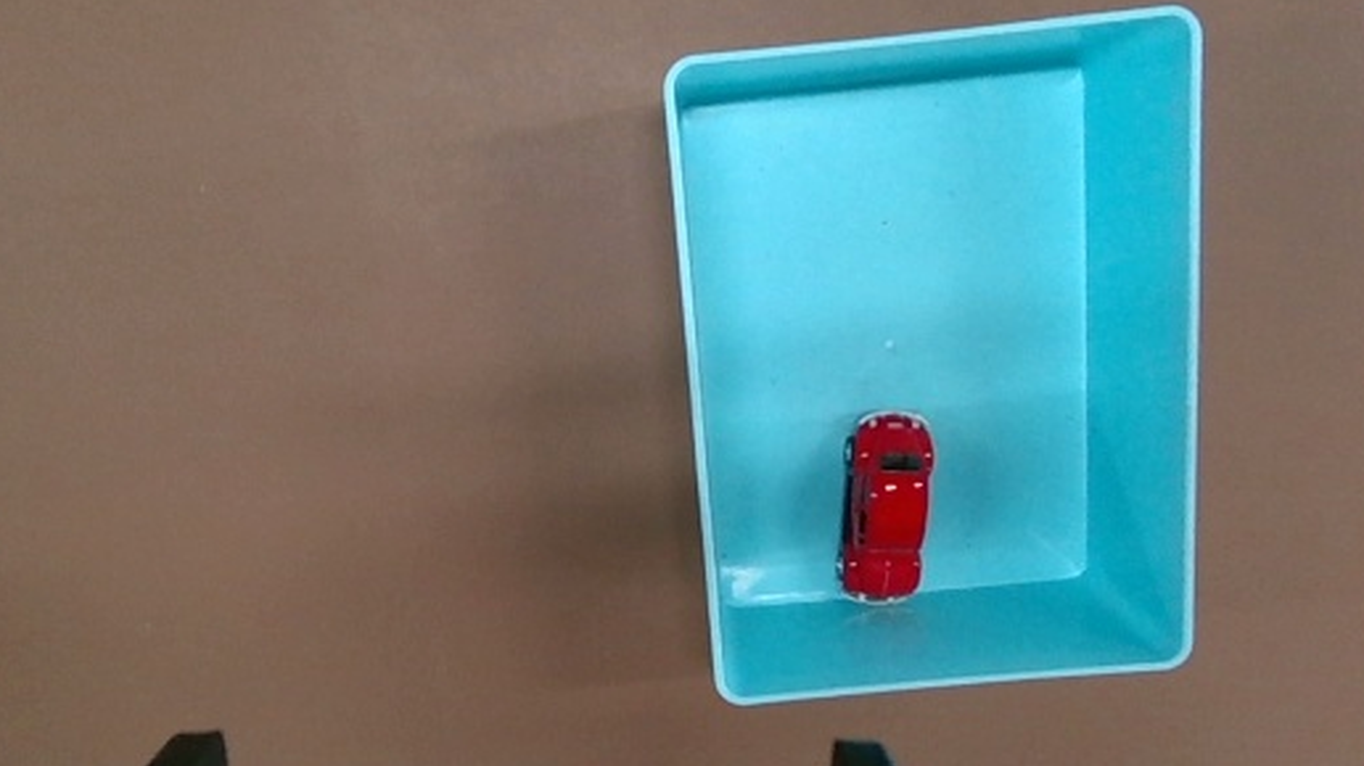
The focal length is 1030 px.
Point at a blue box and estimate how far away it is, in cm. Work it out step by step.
Pixel: (937, 225)
Endpoints: (691, 377), (1195, 335)
Size in pixels = sqrt((1195 - 691)^2 + (377 - 335)^2) = 506 px
True size ≈ 25.7 cm
Distance from the camera = focal length * true size / size in pixels = 1030 * 25.7 / 506 = 52.3 cm
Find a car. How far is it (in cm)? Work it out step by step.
Pixel: (892, 445)
Endpoints: (879, 602), (892, 412)
Size in pixels = sqrt((892 - 879)^2 + (602 - 412)^2) = 190 px
True size ≈ 11.0 cm
Distance from the camera = focal length * true size / size in pixels = 1030 * 11.0 / 190 = 59.6 cm
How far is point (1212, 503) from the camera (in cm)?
59.9
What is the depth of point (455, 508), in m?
0.613
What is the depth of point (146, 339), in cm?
60.0
